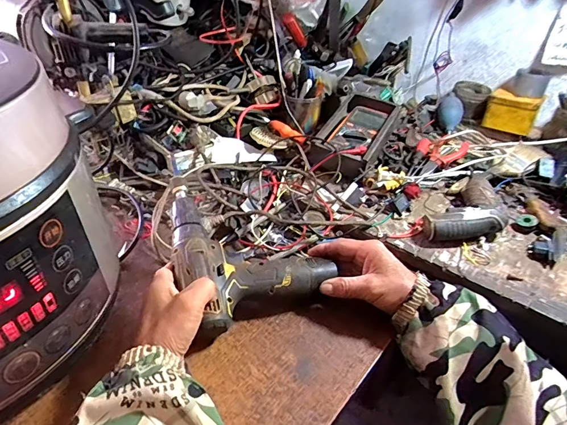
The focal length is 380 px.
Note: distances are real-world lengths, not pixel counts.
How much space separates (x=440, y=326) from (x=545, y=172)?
18.02 inches

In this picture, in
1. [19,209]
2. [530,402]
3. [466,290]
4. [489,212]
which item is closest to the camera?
[19,209]

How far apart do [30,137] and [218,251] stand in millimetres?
252

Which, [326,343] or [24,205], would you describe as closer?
[24,205]

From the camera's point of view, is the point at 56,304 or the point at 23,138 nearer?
the point at 23,138

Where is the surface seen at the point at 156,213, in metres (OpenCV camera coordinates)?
(-0.199, 0.001, 0.597)

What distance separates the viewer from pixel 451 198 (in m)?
0.682

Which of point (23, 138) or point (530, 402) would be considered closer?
point (23, 138)

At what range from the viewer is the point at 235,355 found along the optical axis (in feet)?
1.411

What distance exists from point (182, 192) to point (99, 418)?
29.9 cm

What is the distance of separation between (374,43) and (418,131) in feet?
1.552

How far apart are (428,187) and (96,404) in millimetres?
616

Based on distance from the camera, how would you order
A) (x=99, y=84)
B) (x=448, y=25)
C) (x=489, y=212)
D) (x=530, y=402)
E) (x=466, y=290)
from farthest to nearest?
(x=448, y=25) > (x=99, y=84) > (x=489, y=212) > (x=466, y=290) > (x=530, y=402)

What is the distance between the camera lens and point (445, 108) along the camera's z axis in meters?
0.983

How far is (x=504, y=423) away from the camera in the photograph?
389 mm

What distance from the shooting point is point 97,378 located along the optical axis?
1.277 feet

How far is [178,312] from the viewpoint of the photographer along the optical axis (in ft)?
1.170

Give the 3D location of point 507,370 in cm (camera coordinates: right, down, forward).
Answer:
(23.5, 16.6, 40.1)

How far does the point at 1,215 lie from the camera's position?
0.241 m

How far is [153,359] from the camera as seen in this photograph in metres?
0.329

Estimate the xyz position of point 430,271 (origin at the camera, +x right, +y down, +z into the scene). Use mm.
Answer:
(209, 84, 541)

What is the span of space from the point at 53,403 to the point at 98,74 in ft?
1.714

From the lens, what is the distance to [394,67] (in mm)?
1028
